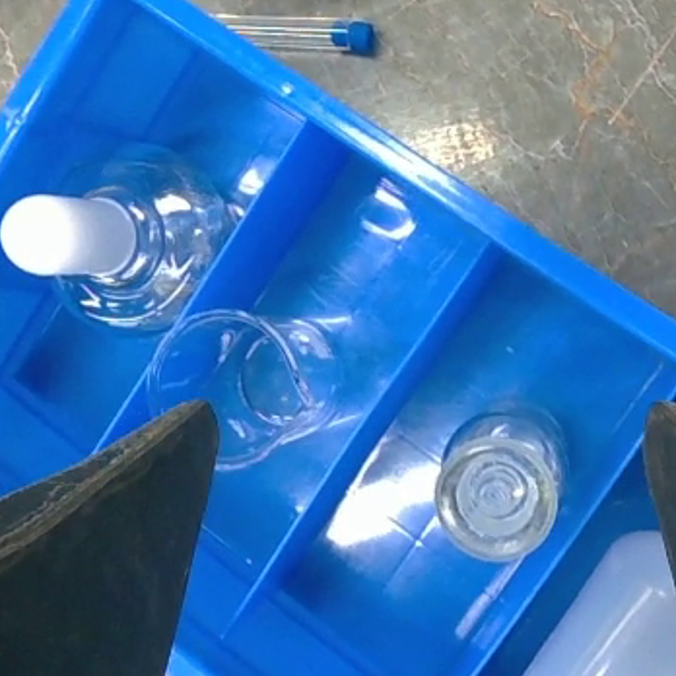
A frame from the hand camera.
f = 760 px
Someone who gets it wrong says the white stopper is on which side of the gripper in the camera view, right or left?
Right
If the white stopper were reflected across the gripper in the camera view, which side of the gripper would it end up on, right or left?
Right
